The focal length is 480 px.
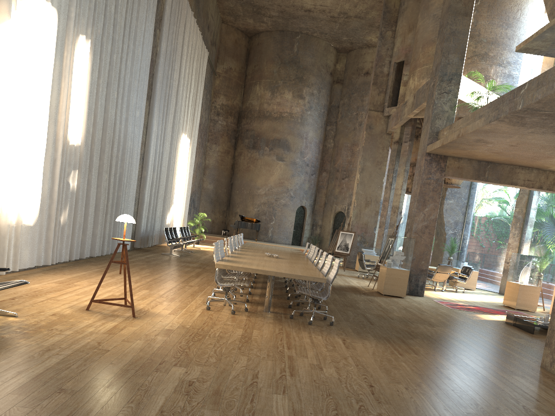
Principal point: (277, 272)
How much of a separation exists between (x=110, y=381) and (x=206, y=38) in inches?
839

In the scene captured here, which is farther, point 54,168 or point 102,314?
point 54,168

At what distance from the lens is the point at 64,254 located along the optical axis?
31.4ft

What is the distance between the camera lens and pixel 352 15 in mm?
22380

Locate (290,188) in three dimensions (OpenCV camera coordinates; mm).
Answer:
(700, -4599, 26184)

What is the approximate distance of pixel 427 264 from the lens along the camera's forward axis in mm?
13013

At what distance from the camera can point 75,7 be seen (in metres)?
8.44

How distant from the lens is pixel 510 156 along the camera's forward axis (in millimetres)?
11694

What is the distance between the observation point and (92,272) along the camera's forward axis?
9306 mm

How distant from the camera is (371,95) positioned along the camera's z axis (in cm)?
1937

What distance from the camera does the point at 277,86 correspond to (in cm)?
2552

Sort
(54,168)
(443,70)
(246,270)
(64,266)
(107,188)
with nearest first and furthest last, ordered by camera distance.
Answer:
(246,270), (54,168), (64,266), (107,188), (443,70)

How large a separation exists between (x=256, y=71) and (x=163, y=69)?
12336mm

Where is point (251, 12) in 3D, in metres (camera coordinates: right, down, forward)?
(-1.27, -12.87, 23.54)

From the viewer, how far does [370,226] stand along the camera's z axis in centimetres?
1983

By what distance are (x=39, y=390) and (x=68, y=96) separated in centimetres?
699

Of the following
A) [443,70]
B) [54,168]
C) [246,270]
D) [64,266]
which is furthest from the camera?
[443,70]

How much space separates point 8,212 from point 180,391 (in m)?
5.11

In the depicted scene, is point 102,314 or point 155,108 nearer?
point 102,314

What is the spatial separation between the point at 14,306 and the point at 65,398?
2983mm

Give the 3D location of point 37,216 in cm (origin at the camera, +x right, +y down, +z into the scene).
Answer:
(-415, -97, 822)

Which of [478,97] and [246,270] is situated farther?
[478,97]

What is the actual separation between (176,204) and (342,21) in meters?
12.5
